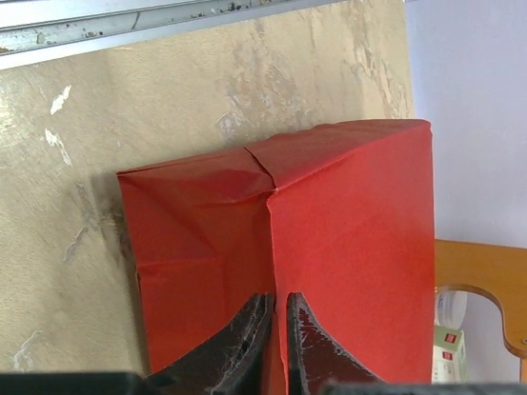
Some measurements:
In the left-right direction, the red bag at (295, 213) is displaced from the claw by 0.2 inches right.
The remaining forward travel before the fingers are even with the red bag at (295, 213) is 1.4 inches.
